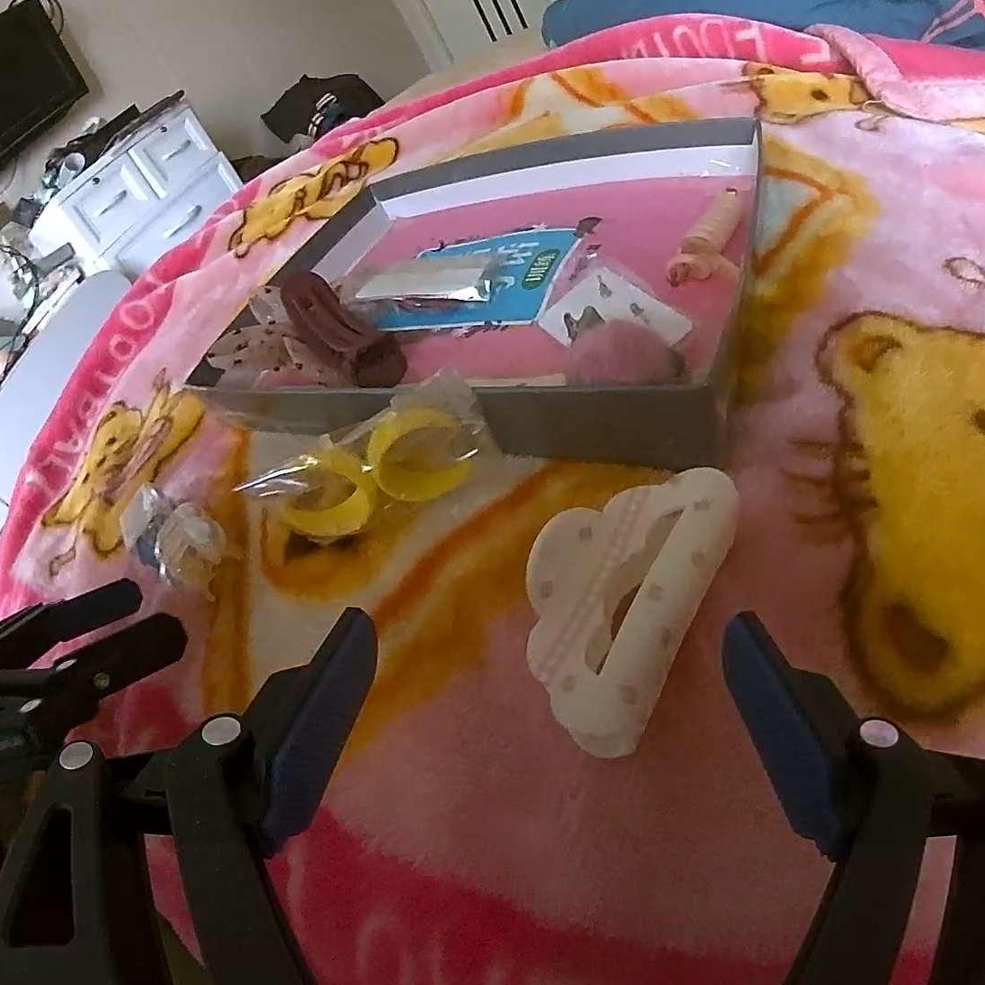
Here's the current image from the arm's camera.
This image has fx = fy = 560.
To keep a tool well away from the matte brown clip at pixel [340, 341], on which side of the white dresser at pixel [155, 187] should it wait, left or right in the image?
left

Reading the photo row by row from the bottom, which of the white dresser or the matte brown clip at pixel [340, 341] would you reach first?
the matte brown clip

Seen by the camera, which item is not farther left, the matte brown clip at pixel [340, 341] or the white dresser?
the matte brown clip

Does the matte brown clip at pixel [340, 341] fall short of being as far from the camera as the white dresser?
yes

Suppose you skip the cream clip at pixel [646, 558] except when it is nearer the camera than the white dresser. Do you skip the cream clip at pixel [646, 558]?
no

Is the cream clip at pixel [646, 558]'s pixel x-coordinate less than half the image width?
no

